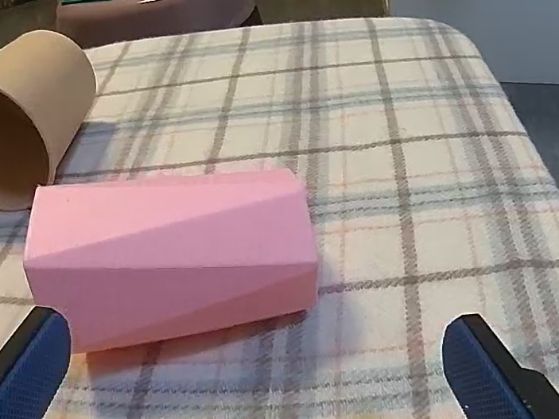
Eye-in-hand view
(1) Ignore everything else; how wide is the pink block? Report lengths in mm. Just the number.
Solution: 56
(2) The pink block and the brown paper cup near column 0, row 126: which of them is farther from the lens?
Solution: brown paper cup
(3) The pink block near column 163, row 255 to the brown paper cup near column 0, row 126, how far? Report lengths in mm. Just the number.
Solution: 216
